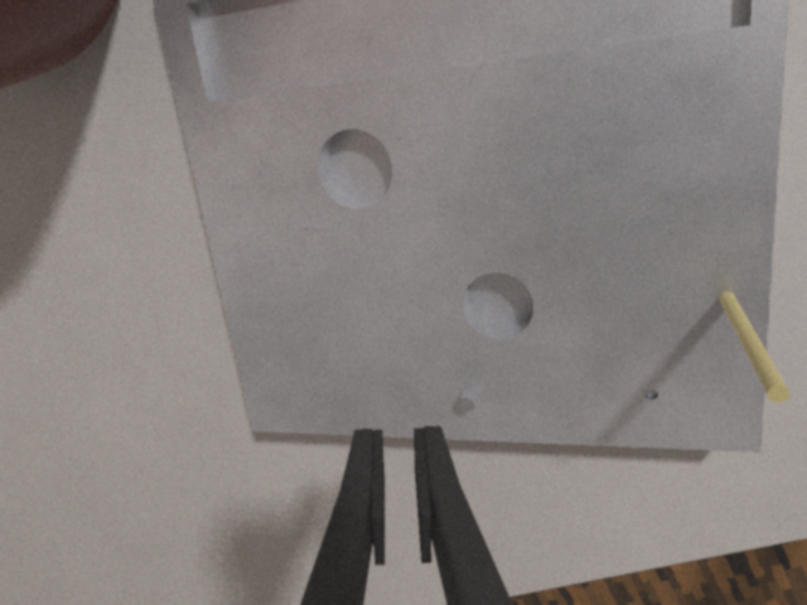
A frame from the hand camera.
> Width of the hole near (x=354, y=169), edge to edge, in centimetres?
2.8cm
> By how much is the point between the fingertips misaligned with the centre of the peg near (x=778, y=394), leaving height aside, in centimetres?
8.0cm
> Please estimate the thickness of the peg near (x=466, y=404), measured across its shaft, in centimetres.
0.6cm
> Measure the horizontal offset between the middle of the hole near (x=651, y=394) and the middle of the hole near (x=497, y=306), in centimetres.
6.1cm
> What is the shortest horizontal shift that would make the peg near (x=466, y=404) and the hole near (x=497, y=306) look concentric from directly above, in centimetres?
3.8cm
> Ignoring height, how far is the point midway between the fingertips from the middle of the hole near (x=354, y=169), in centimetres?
6.2cm
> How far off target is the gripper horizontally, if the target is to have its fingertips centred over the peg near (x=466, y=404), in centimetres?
4.0cm
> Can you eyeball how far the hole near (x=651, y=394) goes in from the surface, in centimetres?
0.3cm
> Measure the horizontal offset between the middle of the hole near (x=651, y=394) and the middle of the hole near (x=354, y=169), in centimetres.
13.0cm
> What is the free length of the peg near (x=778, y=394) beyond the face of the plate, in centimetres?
6.5cm
